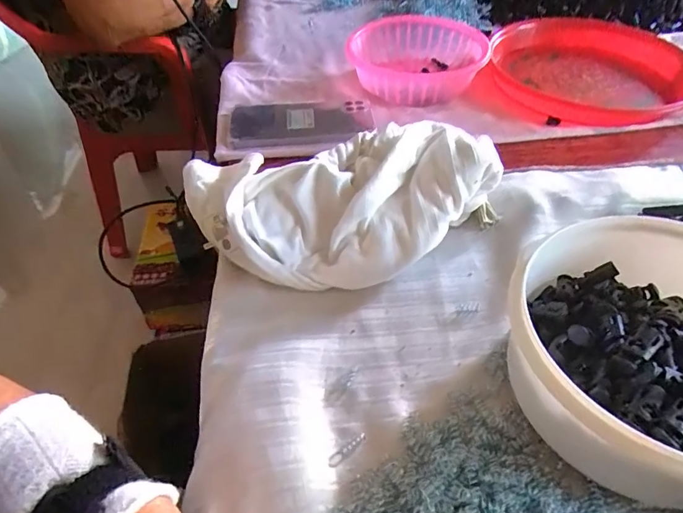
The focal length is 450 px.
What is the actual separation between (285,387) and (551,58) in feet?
1.909

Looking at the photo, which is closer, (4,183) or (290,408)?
(290,408)

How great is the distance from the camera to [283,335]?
32.8cm

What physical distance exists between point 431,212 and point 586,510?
0.701 ft

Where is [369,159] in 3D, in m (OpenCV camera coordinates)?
(0.025, -0.085, 0.395)

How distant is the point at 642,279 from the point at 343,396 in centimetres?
21.9

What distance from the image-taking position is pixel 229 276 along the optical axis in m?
0.380

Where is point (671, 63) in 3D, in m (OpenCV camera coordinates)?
(0.409, -0.239, 0.556)

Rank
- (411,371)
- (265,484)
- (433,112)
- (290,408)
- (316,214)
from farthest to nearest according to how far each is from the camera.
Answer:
(433,112)
(316,214)
(411,371)
(290,408)
(265,484)

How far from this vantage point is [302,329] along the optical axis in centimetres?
33.0

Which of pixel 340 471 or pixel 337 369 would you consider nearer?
pixel 340 471

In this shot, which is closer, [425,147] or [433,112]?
[425,147]

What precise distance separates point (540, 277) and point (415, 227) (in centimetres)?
9.8

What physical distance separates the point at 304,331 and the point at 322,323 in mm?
16

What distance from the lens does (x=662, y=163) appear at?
1.494ft

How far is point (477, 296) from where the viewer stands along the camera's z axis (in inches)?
13.75

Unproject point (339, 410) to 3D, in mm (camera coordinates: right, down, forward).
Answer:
(-2, 100, 292)

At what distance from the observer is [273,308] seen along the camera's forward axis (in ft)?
1.148

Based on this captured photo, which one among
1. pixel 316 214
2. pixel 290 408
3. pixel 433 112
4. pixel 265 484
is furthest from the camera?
pixel 433 112

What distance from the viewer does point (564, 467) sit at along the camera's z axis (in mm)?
259

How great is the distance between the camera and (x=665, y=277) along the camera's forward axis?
0.305 metres

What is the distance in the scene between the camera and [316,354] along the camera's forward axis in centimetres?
31.4

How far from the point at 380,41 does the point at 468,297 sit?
42.8 centimetres
